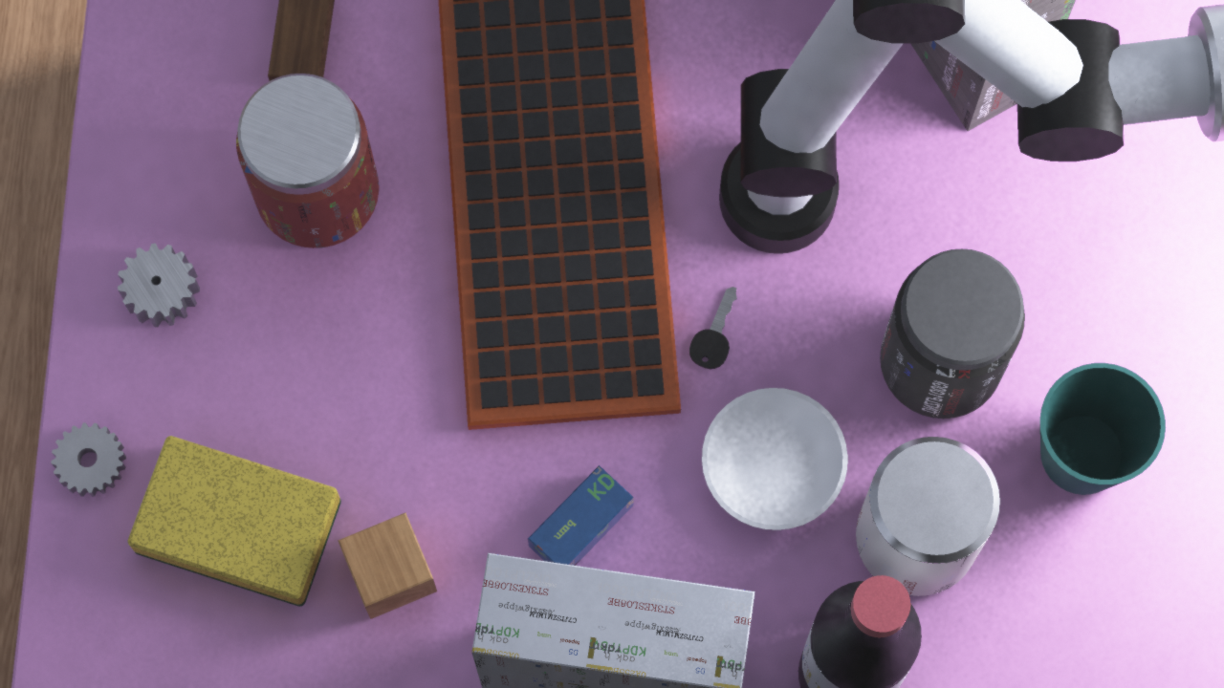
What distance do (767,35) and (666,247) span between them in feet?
0.520

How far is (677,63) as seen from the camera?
1.861 metres

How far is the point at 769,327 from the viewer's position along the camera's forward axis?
181.5cm

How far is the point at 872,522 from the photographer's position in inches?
66.20

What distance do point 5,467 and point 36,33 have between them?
425 mm

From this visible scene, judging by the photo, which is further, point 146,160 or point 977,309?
point 146,160

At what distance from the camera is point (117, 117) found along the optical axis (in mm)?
1852

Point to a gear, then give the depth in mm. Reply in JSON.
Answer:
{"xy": [158, 285], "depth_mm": 1801}

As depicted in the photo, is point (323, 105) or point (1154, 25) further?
point (1154, 25)

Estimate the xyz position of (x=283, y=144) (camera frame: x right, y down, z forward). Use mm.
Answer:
(-192, -117, 1725)

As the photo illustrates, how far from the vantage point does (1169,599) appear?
5.806 feet

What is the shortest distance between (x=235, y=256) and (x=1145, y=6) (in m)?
0.596

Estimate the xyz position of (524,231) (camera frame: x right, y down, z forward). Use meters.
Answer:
(-0.054, -0.069, 1.814)

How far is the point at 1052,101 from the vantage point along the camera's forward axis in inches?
60.29

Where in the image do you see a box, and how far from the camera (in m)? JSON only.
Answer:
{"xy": [581, 519], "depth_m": 1.758}

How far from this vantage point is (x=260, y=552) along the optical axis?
1750 millimetres

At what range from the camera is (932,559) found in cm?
166.7

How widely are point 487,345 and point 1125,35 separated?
0.453 m

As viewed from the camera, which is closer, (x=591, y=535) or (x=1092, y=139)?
(x=1092, y=139)
